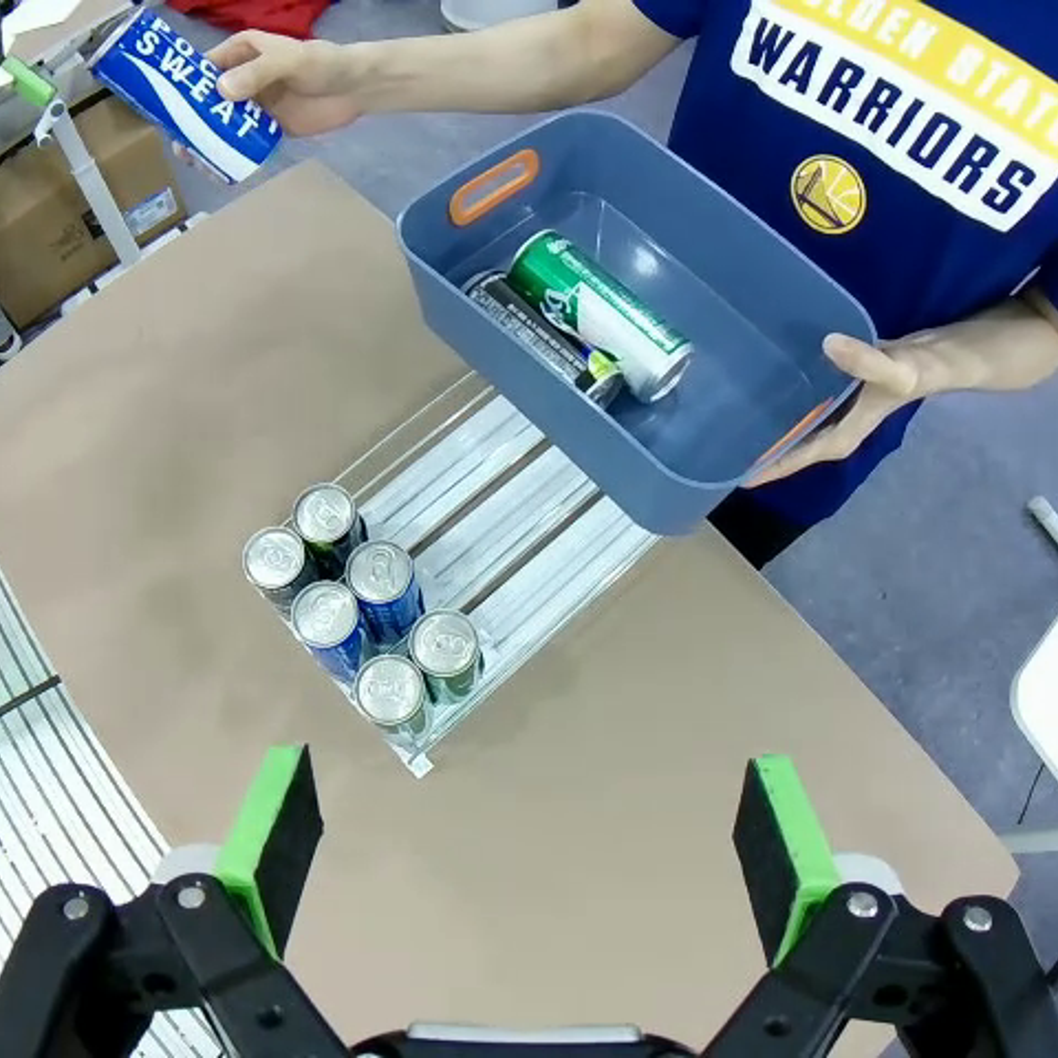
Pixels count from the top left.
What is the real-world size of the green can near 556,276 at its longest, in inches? Around 5.4 inches, longest side.
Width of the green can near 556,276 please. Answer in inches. 1.7 inches
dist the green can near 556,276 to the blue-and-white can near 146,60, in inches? It comes to 11.6 inches.
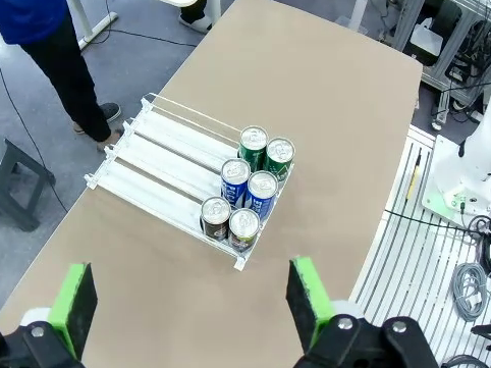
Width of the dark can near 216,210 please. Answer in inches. 1.8 inches
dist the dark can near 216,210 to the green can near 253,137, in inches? It comes to 5.9 inches.
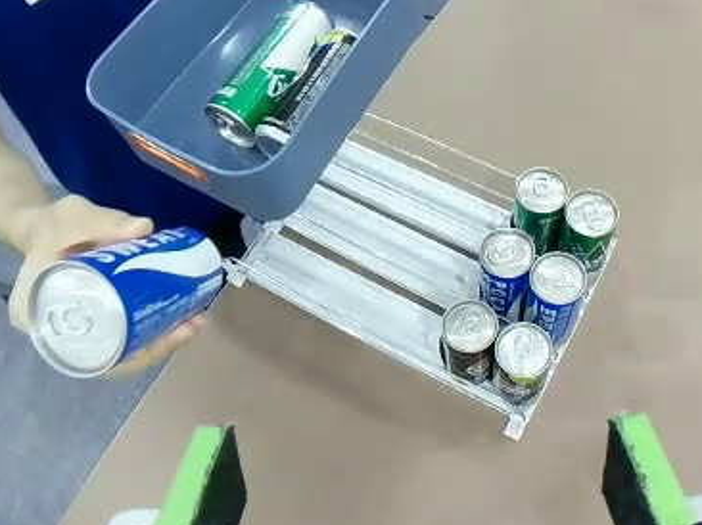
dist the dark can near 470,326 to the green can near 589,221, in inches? It comes to 5.9 inches.
